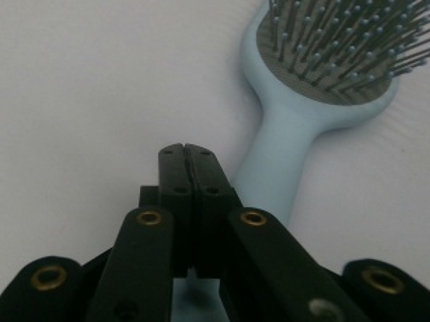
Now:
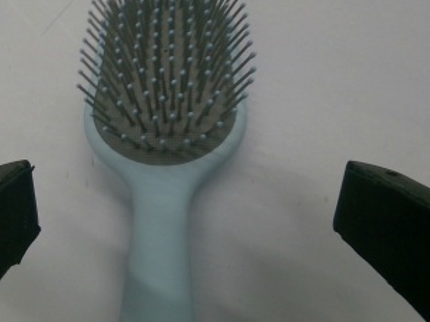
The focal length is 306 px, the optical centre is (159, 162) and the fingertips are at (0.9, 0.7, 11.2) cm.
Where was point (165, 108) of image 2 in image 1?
[331, 52]
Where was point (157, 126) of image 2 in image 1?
[316, 62]
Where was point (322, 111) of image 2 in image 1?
out of view
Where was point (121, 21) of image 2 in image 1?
out of view
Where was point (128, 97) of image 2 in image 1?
[300, 27]
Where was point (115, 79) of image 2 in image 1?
[292, 5]
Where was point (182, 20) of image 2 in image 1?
out of view
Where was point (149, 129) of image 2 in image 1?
[308, 61]
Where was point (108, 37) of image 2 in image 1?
out of view
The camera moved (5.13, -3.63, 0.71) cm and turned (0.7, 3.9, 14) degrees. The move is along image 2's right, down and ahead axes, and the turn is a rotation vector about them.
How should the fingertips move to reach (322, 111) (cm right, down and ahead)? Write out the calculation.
Match in image 1: out of view, so can't triangulate
Depth ≈ 14.7 cm
Right of the camera = (x − centre x) × depth ÷ focal length = (322 − 159) × 14.7 ÷ 306 = 7.8 cm
Down from the camera = (y − centre y) × depth ÷ focal length = (111 − 162) × 14.7 ÷ 306 = -2.4 cm
From the fingertips = (right, down, depth) − fingertips = (7.8, -2.4, 14.7) − (0.9, 0.7, 11.2) = (6.9, -3.1, 3.5) cm
Between the fingers? no
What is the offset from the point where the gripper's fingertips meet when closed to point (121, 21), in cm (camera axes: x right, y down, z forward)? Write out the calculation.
Match in image 1: out of view, so can't triangulate
Depth ≈ 11.7 cm
Right of the camera = (x − centre x) × depth ÷ focal length = (121 − 159) × 11.7 ÷ 306 = -1.5 cm
Down from the camera = (y − centre y) × depth ÷ focal length = (21 − 162) × 11.7 ÷ 306 = -5.4 cm
From the fingertips = (right, down, depth) − fingertips = (-1.5, -5.4, 11.7) − (0.9, 0.7, 11.2) = (-2.4, -6.1, 0.5) cm
Between the fingers? no
